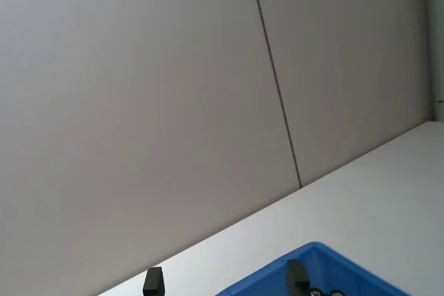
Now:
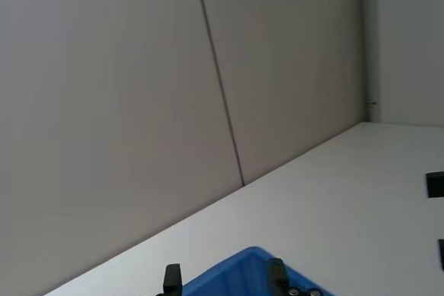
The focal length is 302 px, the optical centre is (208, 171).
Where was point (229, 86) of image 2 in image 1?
[287, 91]
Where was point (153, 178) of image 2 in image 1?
[216, 179]
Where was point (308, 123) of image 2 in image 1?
[368, 124]
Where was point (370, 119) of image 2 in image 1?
[436, 118]
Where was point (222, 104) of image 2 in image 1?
[280, 109]
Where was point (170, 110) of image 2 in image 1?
[232, 116]
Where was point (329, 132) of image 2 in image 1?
[391, 132]
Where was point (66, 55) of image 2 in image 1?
[144, 72]
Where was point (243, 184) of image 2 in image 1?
[300, 186]
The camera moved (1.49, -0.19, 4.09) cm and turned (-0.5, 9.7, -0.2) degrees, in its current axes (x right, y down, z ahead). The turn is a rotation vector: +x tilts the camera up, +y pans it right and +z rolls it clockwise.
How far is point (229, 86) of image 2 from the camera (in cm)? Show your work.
Match in image 1: (287, 91)
Lens distortion: small
Without the rotation = (287, 91) rotated by (0.5, -9.7, 0.2) degrees = (235, 91)
Disparity in x = 235 − 229 = 6 px, too small to triangulate
Depth ≈ 55.6 cm
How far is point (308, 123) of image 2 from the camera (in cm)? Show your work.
Match in image 1: (368, 124)
Lens distortion: small
Without the rotation = (368, 124) rotated by (0.5, -9.7, 0.2) degrees = (308, 125)
Disparity in y = 125 − 123 = 2 px, too small to triangulate
Depth ≈ 69.3 cm
